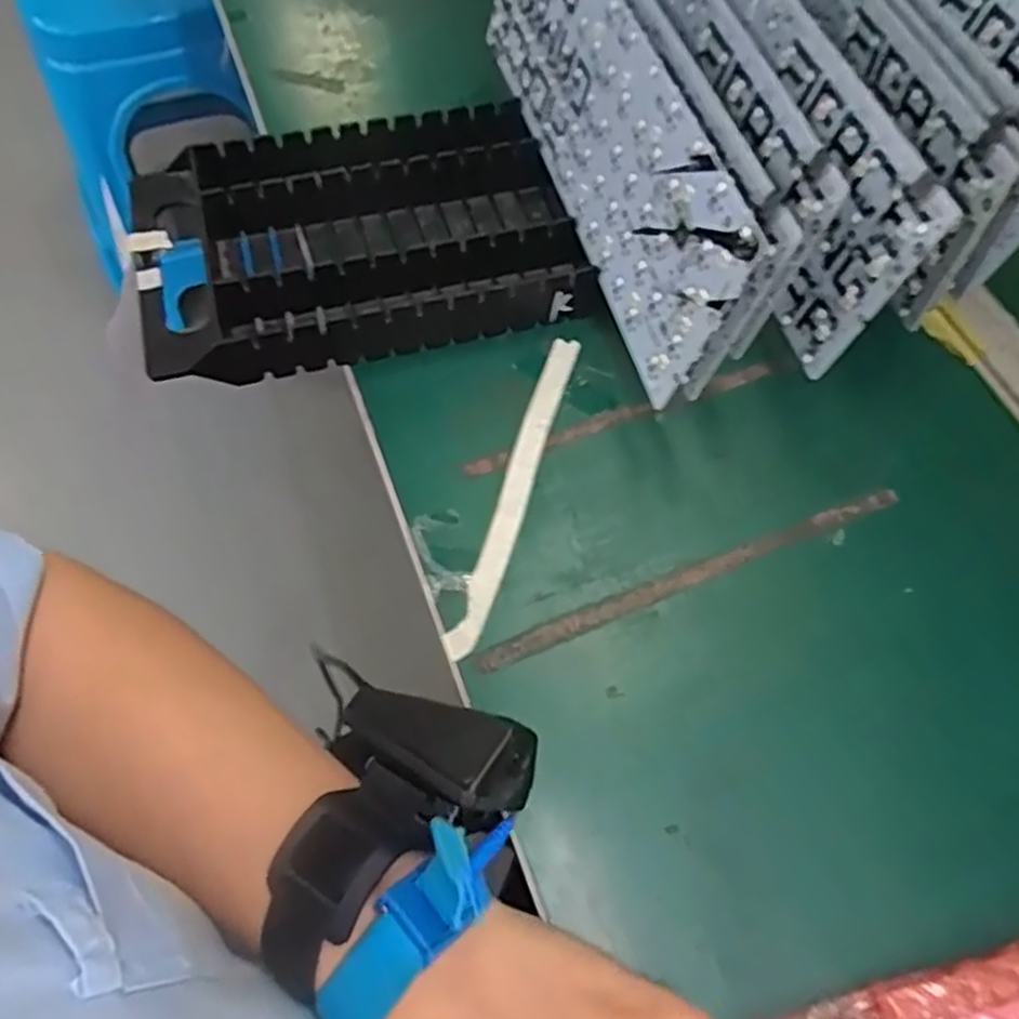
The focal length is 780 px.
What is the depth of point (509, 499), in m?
0.349
